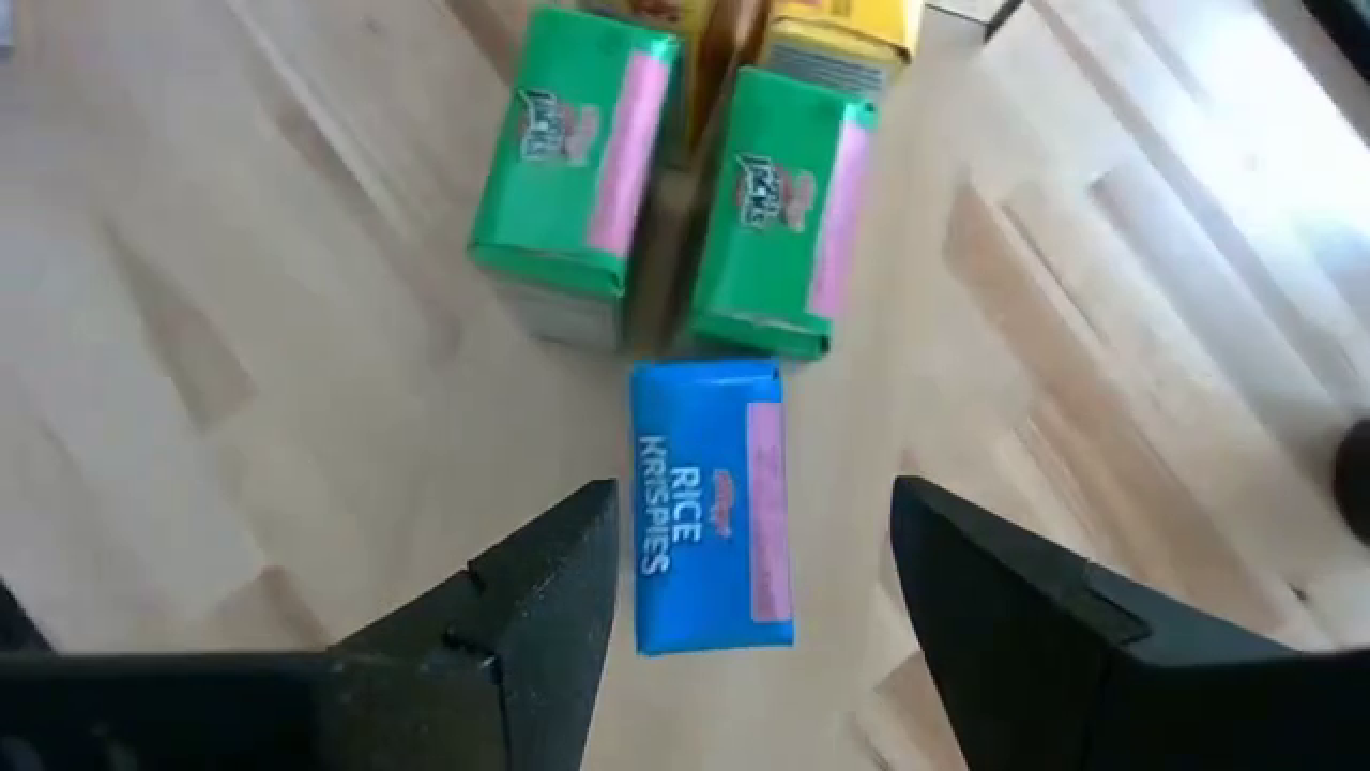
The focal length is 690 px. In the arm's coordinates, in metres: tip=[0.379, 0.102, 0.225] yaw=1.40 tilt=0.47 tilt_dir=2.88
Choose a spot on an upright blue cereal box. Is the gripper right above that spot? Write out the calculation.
Upright blue cereal box: pixel (711, 508)
Spot straight below the gripper: (731, 489)
Offset right in the picture ≈ -0.005 m
Offset up in the picture ≈ -0.005 m
Picture right, in the arm's axes = (cos(yaw), sin(yaw)) = (cos(1.40), sin(1.40)) = (0.170, 0.985)
Picture up, in the arm's axes = (-sin(yaw), cos(yaw)) = (-0.985, 0.170)
Move = offset right × picture right + offset up × picture up = -0.005 × (0.170, 0.985) + (-0.005) × (-0.985, 0.170) = (0.004, -0.006) m
Goal = tip + move = (0.379, 0.102) + (0.004, -0.006) = (0.383, 0.096) m
Distance to move = √(0.004² + (-0.006)²) = 0.007 m
Lined up (within 0.02 m)? 0.007 < 0.02, so yes
